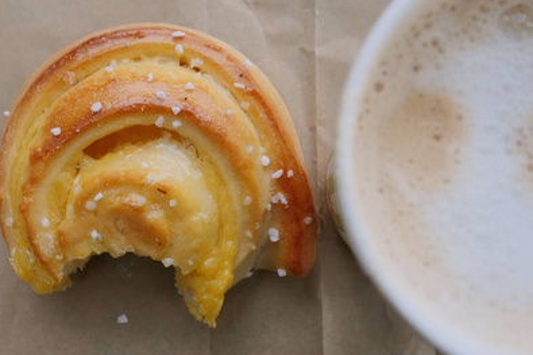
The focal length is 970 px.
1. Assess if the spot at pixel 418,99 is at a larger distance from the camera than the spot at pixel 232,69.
no
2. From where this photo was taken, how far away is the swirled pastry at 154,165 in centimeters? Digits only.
30.1
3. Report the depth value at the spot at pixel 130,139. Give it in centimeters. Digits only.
31.2
